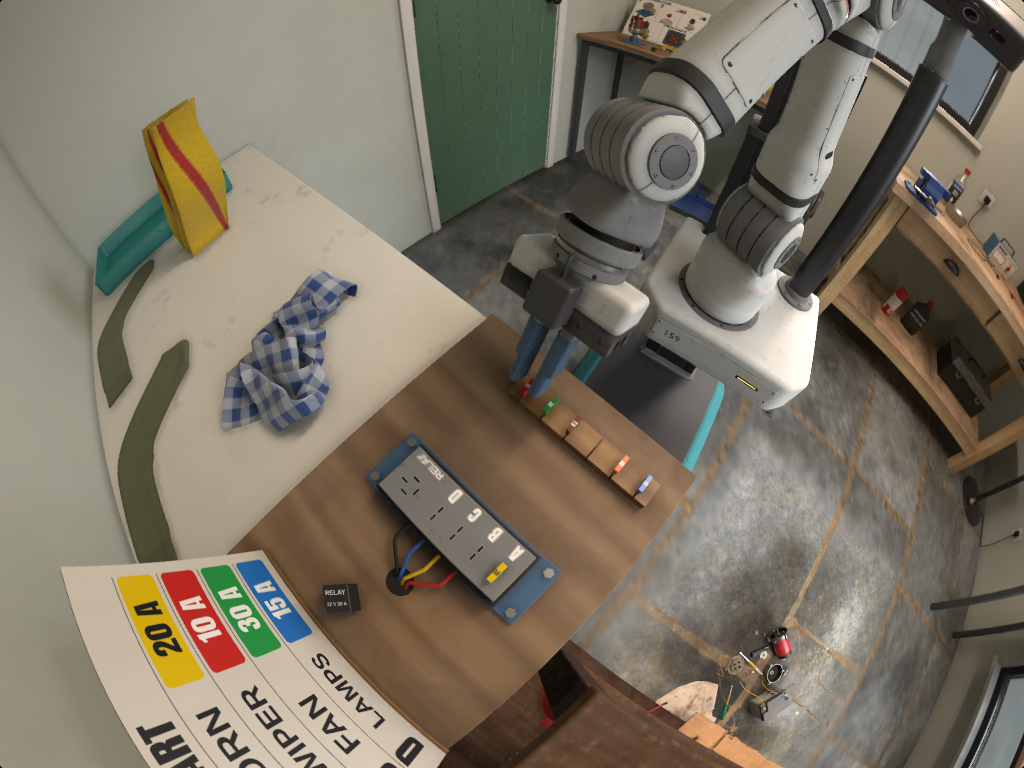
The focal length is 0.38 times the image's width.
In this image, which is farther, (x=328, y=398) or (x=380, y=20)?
(x=380, y=20)

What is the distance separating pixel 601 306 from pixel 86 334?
3.369ft

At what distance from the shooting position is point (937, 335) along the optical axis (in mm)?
1254

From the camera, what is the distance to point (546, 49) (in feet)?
4.351

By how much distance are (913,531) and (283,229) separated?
255.5cm

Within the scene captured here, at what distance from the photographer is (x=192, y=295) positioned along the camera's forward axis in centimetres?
51.0

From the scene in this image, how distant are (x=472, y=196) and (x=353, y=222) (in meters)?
1.351

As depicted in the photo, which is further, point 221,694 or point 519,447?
point 519,447

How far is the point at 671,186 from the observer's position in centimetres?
21.4

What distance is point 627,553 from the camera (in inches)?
13.02

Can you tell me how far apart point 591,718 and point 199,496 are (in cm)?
48.6

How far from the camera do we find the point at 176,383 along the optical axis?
1.387 ft

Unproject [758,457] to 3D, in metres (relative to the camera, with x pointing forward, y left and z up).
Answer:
(1.210, -0.916, -0.273)

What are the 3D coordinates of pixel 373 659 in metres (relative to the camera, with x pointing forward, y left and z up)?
(0.278, 0.129, -0.256)

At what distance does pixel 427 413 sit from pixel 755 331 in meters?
0.549

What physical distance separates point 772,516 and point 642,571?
545 millimetres

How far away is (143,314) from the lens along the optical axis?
496 millimetres

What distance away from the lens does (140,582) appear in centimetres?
16.3

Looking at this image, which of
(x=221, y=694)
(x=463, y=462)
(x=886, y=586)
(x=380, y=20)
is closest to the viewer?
(x=221, y=694)

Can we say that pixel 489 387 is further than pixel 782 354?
No

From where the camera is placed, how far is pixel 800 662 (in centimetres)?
83.6

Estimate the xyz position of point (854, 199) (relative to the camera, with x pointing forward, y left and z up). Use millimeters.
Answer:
(392, -550, 296)

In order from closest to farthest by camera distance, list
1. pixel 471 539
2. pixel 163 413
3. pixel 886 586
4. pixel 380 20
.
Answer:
1. pixel 471 539
2. pixel 163 413
3. pixel 380 20
4. pixel 886 586
